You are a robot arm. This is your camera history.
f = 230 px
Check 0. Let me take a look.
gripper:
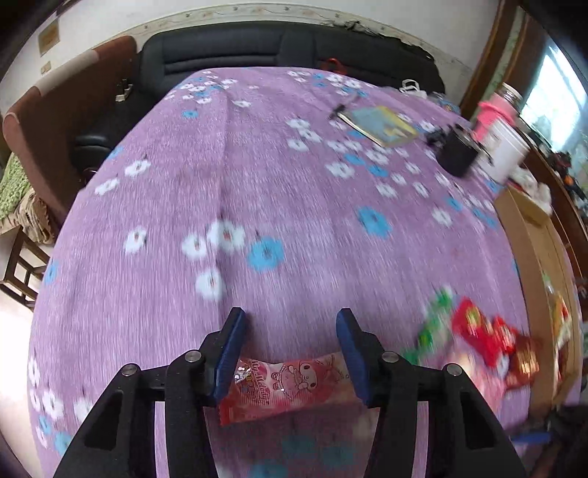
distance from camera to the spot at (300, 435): 9.5 cm
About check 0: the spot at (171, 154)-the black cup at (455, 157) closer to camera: the spot at (171, 154)
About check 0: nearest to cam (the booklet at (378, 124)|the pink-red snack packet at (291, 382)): the pink-red snack packet
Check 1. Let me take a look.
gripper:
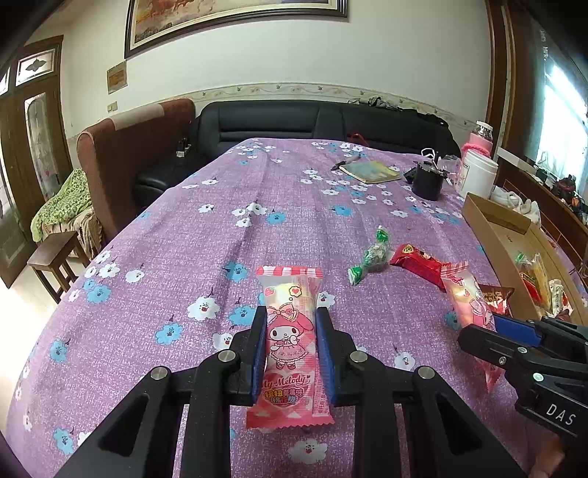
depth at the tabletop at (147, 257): 20.6 cm
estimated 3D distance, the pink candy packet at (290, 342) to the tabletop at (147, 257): 18.8 cm
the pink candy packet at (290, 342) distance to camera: 10.3 cm
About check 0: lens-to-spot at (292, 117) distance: 24.3 cm
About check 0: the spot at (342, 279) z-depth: 14.2 cm
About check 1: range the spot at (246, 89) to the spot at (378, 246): 168.4 cm
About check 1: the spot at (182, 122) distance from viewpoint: 127.3 cm
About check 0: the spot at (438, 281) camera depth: 15.1 cm
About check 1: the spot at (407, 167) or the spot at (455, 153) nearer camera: the spot at (407, 167)
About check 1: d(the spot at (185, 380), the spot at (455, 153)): 178.1 cm
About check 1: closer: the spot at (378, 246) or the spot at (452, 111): the spot at (378, 246)
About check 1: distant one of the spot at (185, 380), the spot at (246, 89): the spot at (246, 89)
